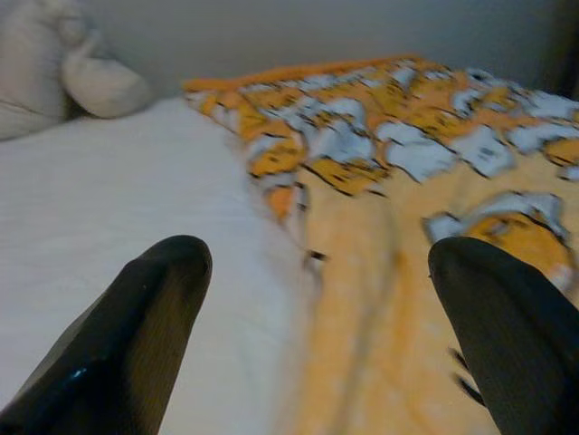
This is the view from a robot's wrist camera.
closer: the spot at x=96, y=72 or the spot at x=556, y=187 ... spot at x=556, y=187
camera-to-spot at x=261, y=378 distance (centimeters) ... 29
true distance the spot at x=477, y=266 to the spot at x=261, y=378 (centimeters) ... 24
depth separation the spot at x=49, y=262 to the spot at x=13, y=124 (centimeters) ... 47
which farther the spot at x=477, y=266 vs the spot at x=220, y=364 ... spot at x=220, y=364
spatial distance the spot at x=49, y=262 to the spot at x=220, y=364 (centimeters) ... 29
